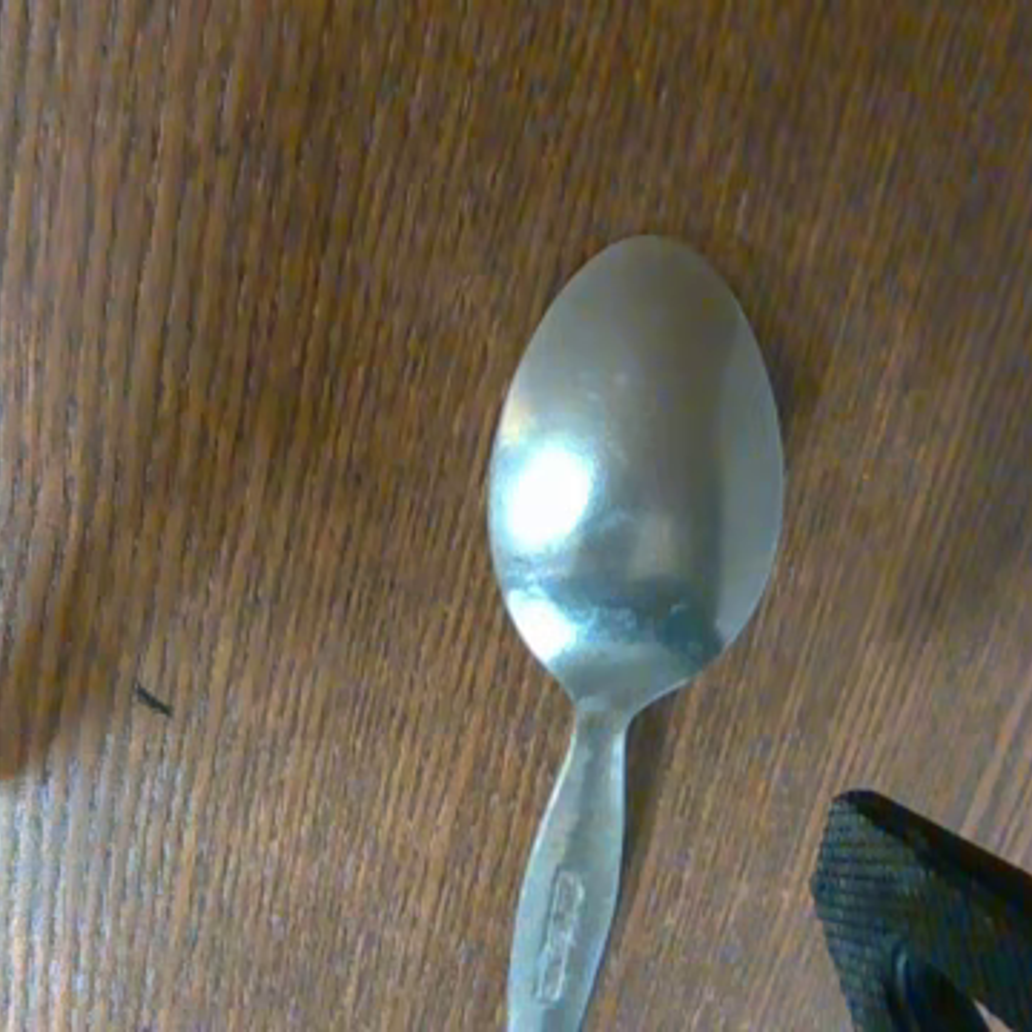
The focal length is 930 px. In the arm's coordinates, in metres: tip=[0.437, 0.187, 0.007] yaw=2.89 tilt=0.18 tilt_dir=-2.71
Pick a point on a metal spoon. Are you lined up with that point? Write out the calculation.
Metal spoon: at (640, 442)
Where the gripper would land: (357, 750)
Gap right in the picture ≈ 0.027 m
Gap up in the picture ≈ 0.040 m
Picture right, in the arm's axes = (cos(yaw), sin(yaw)) = (cos(2.89), sin(2.89)) = (-0.969, 0.249)
Picture up, in the arm's axes = (-sin(yaw), cos(yaw)) = (-0.249, -0.969)
Move = gap right · picture right + gap up · picture up = 0.027 · (-0.969, 0.249) + 0.040 · (-0.249, -0.969) = (-0.036, -0.032) m
New position = tip + move = (0.437, 0.187) + (-0.036, -0.032) = (0.401, 0.155) m
Distance to move = √((-0.036)² + (-0.032)²) = 0.048 m
Lined up (within 0.02 m)? 0.048 ≥ 0.02, so no
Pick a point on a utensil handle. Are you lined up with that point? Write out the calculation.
Utensil handle: at (569, 884)
Where the gripper would land: (357, 750)
Gap right in the picture ≈ 0.025 m
Gap up in the picture ≈ -0.018 m
Picture right, in the arm's axes = (cos(yaw), sin(yaw)) = (cos(2.89), sin(2.89)) = (-0.969, 0.249)
Picture up, in the arm's axes = (-sin(yaw), cos(yaw)) = (-0.249, -0.969)
Move = gap right · picture right + gap up · picture up = 0.025 · (-0.969, 0.249) + (-0.018) · (-0.249, -0.969) = (-0.020, 0.024) m
New position = tip + move = (0.437, 0.187) + (-0.020, 0.024) = (0.417, 0.211) m
Distance to move = √((-0.020)² + 0.024²) = 0.031 m
Lined up (within 0.02 m)? 0.031 ≥ 0.02, so no
